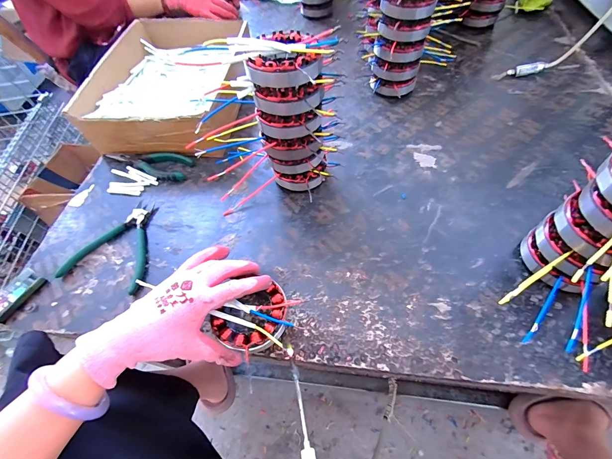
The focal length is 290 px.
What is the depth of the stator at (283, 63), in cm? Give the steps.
Edges: (245, 62), (322, 62)
True size across the line of sight ≈ 8.6 cm
Size in the image = 322 - 245 = 77 px
Depth = focal length · true size / size in the image = 290 · 8.6 / 77 = 32.4 cm
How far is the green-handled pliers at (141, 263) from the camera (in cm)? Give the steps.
Edges: (152, 207), (131, 295)
True size across the line of sight ≈ 13.2 cm
Size in the image = √((152 - 131)² + (295 - 207)²) = 90 px
Depth = focal length · true size / size in the image = 290 · 13.2 / 90 = 42.5 cm
